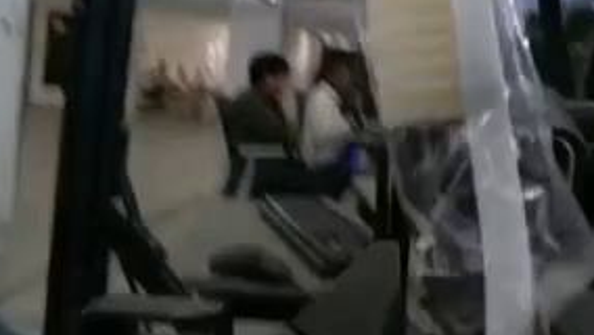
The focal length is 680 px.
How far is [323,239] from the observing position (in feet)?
3.612

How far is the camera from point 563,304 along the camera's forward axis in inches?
3.04

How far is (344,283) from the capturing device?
0.287 feet

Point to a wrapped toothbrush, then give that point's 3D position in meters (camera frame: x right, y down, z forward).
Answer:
(436, 49), at (0.019, -0.016, 0.092)

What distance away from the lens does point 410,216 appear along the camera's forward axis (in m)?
0.093

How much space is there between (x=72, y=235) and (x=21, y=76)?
3811 mm

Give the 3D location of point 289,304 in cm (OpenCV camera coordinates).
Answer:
(-0.7, 18.3, 91.9)

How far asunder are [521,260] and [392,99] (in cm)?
2.8

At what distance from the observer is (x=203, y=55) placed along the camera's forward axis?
192.19 inches

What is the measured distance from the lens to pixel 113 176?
52.6 cm

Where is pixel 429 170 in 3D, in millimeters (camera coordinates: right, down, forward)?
(18, 0, 92)

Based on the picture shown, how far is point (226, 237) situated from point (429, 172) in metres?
1.027

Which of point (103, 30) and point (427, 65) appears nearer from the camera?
point (427, 65)

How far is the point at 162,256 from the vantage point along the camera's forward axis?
0.533 metres

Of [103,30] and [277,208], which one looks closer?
[103,30]

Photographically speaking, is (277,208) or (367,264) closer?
(367,264)

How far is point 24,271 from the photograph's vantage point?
353.7 cm

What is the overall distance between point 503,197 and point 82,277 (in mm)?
486
